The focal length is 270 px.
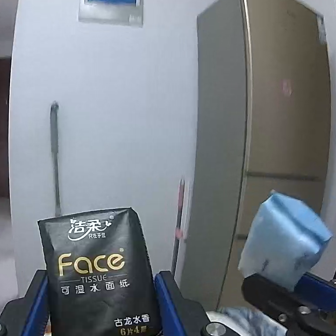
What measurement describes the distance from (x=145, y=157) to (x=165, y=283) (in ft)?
4.204

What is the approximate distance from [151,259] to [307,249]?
1.449 meters

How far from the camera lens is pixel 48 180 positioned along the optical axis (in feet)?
4.017

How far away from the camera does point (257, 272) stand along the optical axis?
0.489ft

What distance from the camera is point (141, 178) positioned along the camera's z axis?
1.386 meters

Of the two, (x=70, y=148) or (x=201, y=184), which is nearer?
(x=70, y=148)

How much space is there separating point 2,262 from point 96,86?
1720 mm

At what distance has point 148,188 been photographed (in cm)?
140.3

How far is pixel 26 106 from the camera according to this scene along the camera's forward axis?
1145mm

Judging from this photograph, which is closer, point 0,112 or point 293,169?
point 293,169

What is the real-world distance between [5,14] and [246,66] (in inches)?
113.28

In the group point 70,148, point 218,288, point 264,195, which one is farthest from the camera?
point 70,148

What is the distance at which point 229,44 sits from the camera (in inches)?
42.00

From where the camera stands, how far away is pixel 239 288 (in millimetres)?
1080

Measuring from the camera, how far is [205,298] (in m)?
1.233

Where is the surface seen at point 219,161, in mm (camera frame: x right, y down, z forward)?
(234, -34, 1207)

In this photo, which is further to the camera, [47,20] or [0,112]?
[0,112]

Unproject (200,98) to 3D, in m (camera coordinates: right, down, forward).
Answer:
(0.178, -0.366, 1.394)

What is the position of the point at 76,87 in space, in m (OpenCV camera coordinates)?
(-0.425, -0.400, 1.217)

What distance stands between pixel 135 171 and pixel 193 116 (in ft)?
1.426

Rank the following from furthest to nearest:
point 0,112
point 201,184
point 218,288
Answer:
point 0,112 → point 201,184 → point 218,288

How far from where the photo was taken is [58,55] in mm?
1166

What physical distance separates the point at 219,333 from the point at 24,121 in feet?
4.298
